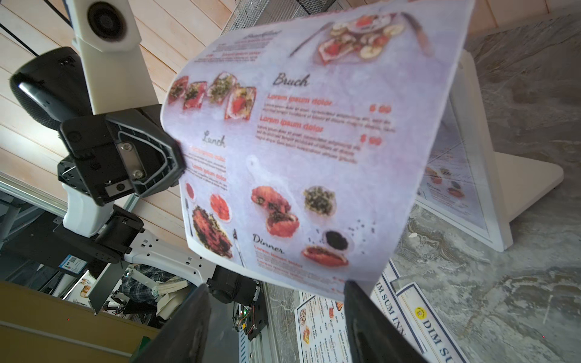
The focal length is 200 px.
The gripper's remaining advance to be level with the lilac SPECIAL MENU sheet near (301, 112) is 2.0 centimetres.
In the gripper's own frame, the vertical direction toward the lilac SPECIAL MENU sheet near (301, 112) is up.
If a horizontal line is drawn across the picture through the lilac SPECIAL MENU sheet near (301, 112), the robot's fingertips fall below it.
